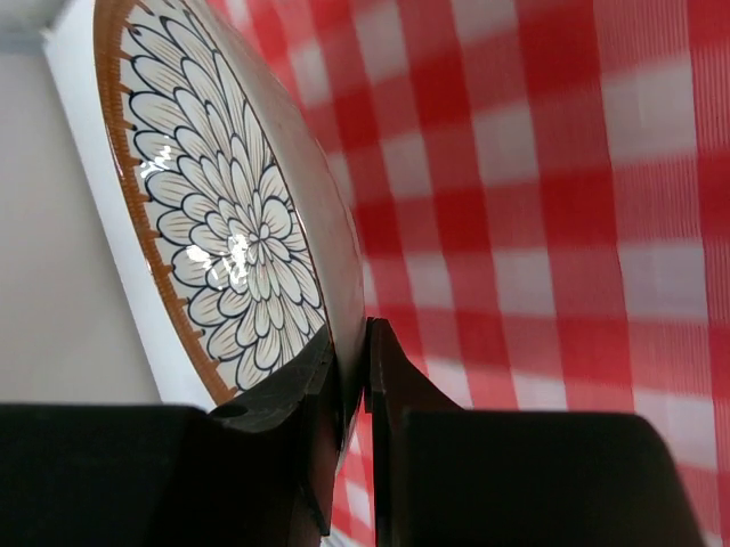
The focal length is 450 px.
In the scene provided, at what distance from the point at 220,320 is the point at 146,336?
54.2 centimetres

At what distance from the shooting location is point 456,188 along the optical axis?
0.727 feet

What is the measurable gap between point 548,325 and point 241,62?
0.560 feet

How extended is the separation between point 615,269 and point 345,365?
0.129m

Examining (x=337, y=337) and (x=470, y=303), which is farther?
(x=470, y=303)

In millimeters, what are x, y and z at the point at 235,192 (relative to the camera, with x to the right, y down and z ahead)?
(-68, -38, 219)

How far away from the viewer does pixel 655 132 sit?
159 mm

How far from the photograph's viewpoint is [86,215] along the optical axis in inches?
27.10

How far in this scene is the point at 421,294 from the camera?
0.256m

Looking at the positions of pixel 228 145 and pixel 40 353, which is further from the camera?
pixel 40 353

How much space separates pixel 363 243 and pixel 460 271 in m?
0.070

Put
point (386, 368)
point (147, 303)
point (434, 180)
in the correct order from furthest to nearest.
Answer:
point (147, 303), point (434, 180), point (386, 368)

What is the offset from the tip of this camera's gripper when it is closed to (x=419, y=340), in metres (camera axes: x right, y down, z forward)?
(0.032, 0.023, 0.119)

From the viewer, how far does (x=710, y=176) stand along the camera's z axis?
0.498ft

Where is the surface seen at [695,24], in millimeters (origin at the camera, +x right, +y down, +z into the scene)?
(104, -80, 144)

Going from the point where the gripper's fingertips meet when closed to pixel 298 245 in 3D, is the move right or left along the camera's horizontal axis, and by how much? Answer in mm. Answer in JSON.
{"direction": "left", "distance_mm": 28}

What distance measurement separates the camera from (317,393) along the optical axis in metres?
0.086

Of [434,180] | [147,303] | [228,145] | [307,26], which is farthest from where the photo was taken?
[147,303]

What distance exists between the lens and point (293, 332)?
0.204m

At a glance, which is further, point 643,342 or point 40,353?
point 40,353

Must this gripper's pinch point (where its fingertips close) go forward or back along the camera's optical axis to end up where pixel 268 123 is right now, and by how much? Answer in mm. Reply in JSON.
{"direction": "back", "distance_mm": 50}

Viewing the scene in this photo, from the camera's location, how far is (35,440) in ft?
0.105

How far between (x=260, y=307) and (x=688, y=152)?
0.610 ft

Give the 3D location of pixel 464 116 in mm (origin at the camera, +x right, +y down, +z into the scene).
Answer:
(42, -71, 208)

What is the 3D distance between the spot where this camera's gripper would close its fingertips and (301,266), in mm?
62

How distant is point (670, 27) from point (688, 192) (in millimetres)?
56

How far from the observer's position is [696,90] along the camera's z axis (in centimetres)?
14.8
